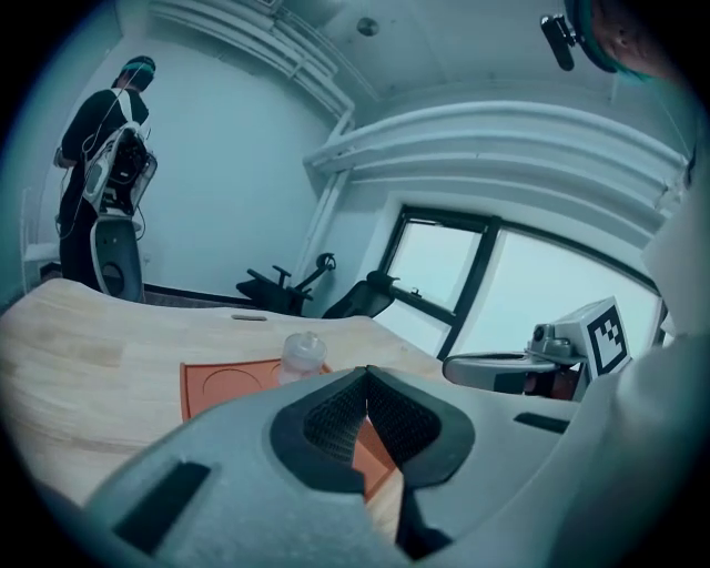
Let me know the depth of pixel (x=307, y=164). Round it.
Maybe 179 cm.

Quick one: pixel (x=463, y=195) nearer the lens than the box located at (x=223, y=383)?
no

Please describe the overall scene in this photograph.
The photograph is a wide-angle view from a gripper positioned over a light wooden table, on which an orange tray and a clear container rest. A person in dark clothing stands on the left wearing equipment on the back, and part of another person's head is visible at the upper right. The room has pale walls, large pipes near the ceiling, dark chairs and black-framed windows.

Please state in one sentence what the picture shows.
The picture shows a gripper above a wooden table with an orange tray and a clear container, in a pale room where a person in dark clothing stands in the background.

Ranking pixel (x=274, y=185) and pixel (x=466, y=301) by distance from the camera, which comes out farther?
That's pixel (x=274, y=185).

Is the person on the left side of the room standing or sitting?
The person is standing.

